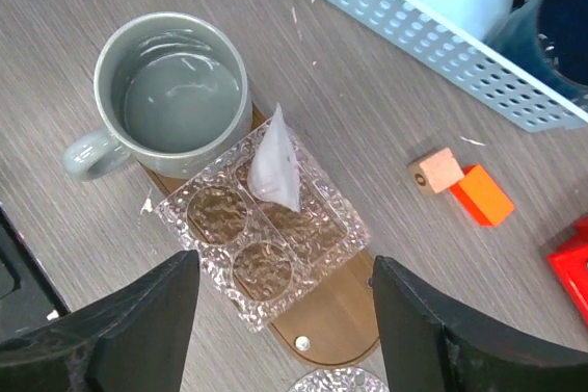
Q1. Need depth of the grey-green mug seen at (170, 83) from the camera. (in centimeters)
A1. ~34.2 centimeters.

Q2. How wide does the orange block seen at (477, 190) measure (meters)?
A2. ~0.033 meters.

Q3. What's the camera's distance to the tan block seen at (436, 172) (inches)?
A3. ~14.7 inches.

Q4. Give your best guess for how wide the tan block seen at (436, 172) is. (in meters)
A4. ~0.038 meters.

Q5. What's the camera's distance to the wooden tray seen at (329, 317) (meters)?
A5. ~0.366 meters.

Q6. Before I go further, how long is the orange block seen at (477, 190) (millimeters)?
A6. ~49 millimeters.

